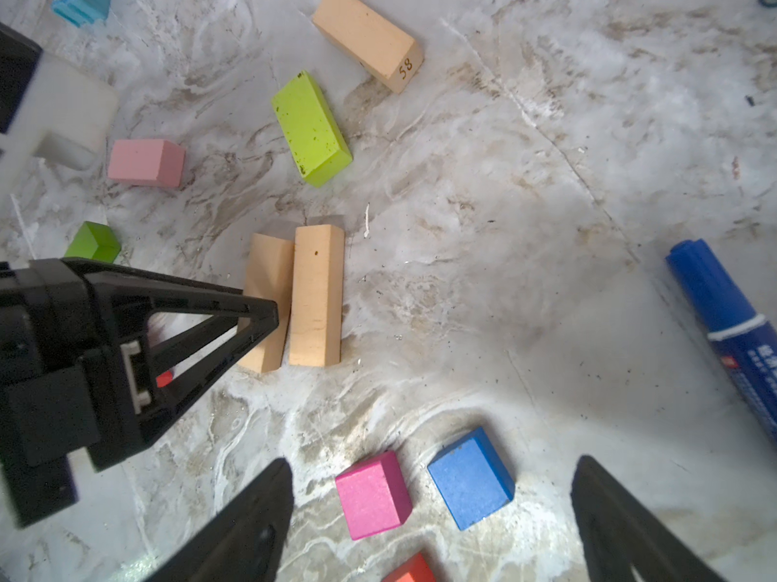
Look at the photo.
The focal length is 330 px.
**Question:** 10 millimeters of clearance, enough for the lime-green block at (322, 156)? Return JSON.
**Answer:** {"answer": false}

**Question:** open gripper how much for the tan block at (315, 298) in mm? Return JSON.
**Answer:** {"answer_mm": 28}

**Question:** Can you estimate how long the lime-green block at (322, 156) is in mm? Return JSON.
**Answer:** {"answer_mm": 63}

**Question:** Tell me the distance between the magenta cube at (370, 483) and the tan block at (315, 298). (Unit: mm) Return JSON.
**Answer:** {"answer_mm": 95}

**Question:** Not the length, the width: how wide is the magenta cube at (370, 483) in mm? Return JSON.
**Answer:** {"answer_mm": 33}

